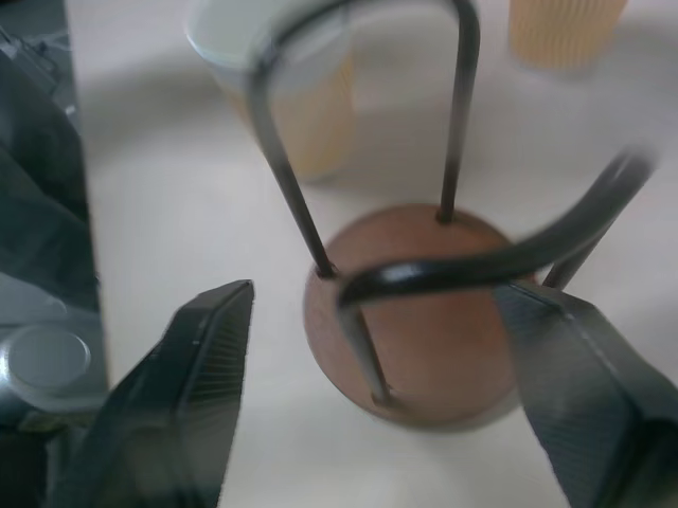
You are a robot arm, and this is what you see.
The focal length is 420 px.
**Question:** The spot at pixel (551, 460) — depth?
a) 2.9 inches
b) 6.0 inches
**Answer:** a) 2.9 inches

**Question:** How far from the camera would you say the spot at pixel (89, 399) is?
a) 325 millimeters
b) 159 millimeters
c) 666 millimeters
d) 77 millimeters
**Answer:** a) 325 millimeters

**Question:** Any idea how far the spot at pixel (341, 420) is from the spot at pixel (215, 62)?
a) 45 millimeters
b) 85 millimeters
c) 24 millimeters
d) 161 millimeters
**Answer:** d) 161 millimeters

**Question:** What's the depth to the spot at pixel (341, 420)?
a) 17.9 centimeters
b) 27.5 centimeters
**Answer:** a) 17.9 centimeters

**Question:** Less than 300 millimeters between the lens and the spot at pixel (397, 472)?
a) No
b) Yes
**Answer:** b) Yes

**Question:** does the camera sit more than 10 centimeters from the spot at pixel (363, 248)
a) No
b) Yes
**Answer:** b) Yes

